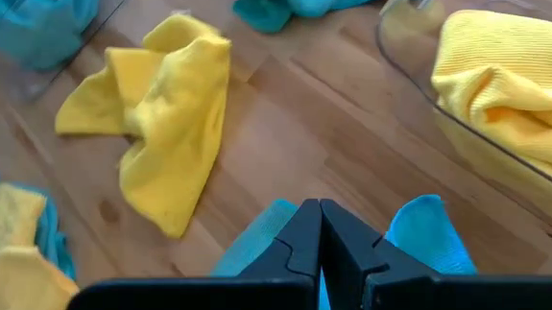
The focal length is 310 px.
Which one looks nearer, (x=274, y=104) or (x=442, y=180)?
(x=442, y=180)

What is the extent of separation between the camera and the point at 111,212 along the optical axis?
335 millimetres

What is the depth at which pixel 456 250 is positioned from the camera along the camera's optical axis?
0.173 metres

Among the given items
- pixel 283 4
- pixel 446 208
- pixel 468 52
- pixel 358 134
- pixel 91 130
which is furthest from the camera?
pixel 91 130

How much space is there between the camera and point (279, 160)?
0.291 meters

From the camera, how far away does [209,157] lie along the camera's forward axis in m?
0.303

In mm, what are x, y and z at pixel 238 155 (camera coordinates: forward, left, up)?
(306, 36, -1)

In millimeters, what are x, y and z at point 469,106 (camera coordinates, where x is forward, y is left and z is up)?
(179, -116, 29)

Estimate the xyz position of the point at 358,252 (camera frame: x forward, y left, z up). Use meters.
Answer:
(0.066, -0.018, -0.021)

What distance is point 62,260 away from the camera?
327 mm

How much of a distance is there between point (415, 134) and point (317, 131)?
85mm

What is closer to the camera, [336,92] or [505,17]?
[505,17]

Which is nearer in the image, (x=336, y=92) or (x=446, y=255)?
(x=446, y=255)

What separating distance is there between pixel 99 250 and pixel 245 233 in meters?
0.175

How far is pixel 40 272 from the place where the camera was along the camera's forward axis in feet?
0.932

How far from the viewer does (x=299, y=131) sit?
0.959ft

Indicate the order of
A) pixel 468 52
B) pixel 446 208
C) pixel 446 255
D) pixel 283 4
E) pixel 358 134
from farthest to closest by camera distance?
pixel 283 4, pixel 358 134, pixel 446 208, pixel 468 52, pixel 446 255

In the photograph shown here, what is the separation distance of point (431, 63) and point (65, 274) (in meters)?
0.407

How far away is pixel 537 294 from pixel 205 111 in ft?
0.954

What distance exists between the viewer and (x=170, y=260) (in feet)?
0.982

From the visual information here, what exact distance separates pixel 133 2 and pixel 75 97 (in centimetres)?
14.3

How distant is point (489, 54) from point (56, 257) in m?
0.424

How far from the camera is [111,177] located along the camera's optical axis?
34.7cm
